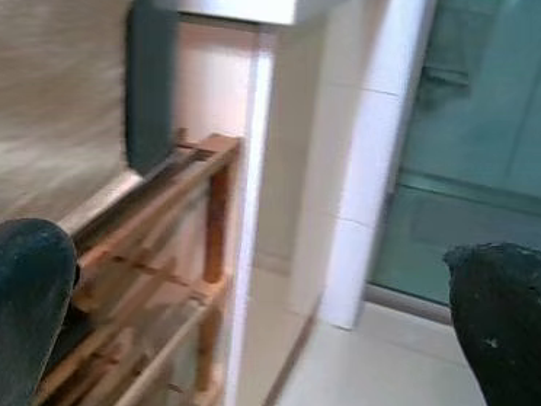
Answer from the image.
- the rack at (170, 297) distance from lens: 25.6 in.
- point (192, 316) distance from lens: 26.0 in.
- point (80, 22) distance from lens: 13.0 in.
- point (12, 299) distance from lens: 2.9 in.
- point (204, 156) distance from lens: 23.1 in.
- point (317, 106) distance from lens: 31.8 in.
